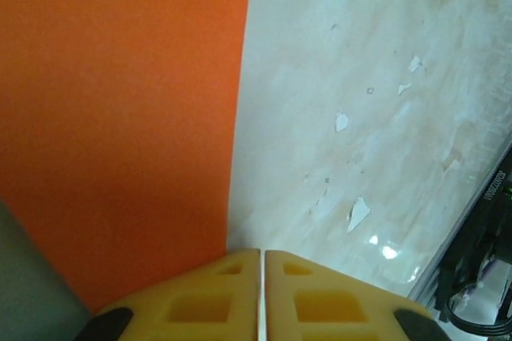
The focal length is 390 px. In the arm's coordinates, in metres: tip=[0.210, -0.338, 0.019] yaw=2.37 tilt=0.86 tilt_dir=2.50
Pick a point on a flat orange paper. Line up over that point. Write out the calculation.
Flat orange paper: at (96, 64)
Where the gripper would land: (250, 261)
Gap right in the image ≈ -0.031 m
Gap up in the image ≈ 0.053 m
Image right, in the arm's axes = (cos(yaw), sin(yaw)) = (cos(2.37), sin(2.37)) = (-0.717, 0.697)
Image up, in the arm's axes = (-sin(yaw), cos(yaw)) = (-0.697, -0.717)
Move = gap right · image right + gap up · image up = -0.031 · (-0.717, 0.697) + 0.053 · (-0.697, -0.717) = (-0.015, -0.060) m
Goal = tip + move = (0.210, -0.338) + (-0.015, -0.060) = (0.195, -0.398) m
Length of the move = √((-0.015)² + (-0.060)²) = 0.062 m
Already lined up (within 0.02 m)? 0.062 ≥ 0.02, so no
